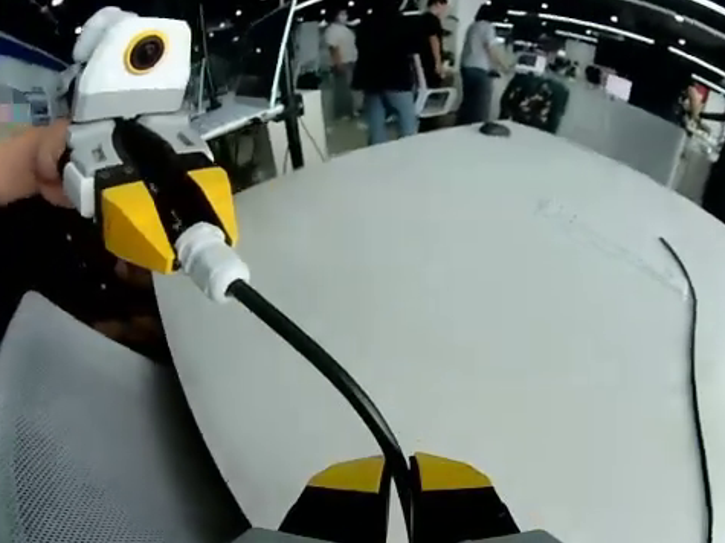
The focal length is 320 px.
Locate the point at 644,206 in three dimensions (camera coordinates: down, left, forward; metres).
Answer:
(-0.168, -0.634, 0.517)

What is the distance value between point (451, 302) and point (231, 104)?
837 millimetres

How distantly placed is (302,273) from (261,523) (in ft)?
0.941

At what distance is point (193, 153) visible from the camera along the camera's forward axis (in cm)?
15.0

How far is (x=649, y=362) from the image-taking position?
236 mm

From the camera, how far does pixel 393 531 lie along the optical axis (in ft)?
0.552

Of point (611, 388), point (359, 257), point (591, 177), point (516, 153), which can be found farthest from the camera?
point (516, 153)

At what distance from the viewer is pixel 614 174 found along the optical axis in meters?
0.659

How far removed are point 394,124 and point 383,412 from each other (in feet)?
8.734

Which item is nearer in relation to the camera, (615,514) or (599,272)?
(615,514)

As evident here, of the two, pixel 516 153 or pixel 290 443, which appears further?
pixel 516 153

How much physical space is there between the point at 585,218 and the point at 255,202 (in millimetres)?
602

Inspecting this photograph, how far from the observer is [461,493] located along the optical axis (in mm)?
68

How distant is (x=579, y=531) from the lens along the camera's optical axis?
0.136 m

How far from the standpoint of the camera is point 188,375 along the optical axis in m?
0.288

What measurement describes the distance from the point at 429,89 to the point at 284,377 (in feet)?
8.738

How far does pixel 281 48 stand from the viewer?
503 millimetres

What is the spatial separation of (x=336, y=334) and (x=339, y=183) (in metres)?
0.369

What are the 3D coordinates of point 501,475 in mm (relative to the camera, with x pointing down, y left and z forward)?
(151, -102, 190)

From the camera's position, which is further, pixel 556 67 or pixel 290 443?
pixel 556 67

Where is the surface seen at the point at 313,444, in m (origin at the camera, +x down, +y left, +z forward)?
(0.136, 0.041, 0.228)

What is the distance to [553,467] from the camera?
0.184 meters

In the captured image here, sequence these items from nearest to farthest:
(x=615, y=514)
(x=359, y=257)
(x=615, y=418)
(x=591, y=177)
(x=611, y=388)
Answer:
(x=615, y=514)
(x=615, y=418)
(x=611, y=388)
(x=359, y=257)
(x=591, y=177)
